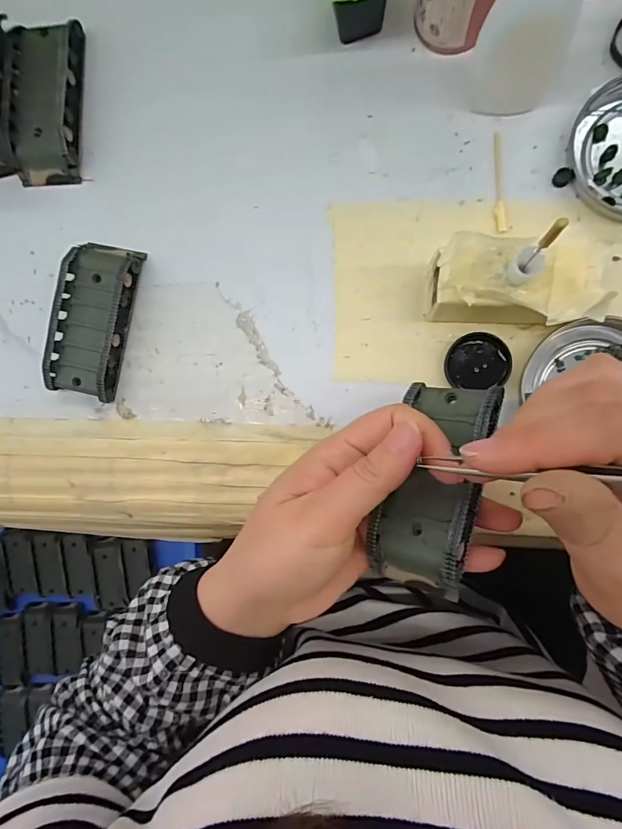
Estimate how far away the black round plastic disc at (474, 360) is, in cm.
24.5
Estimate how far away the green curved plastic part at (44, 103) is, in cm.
27.4
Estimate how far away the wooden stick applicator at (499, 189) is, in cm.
24.4
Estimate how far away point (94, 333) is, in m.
0.259
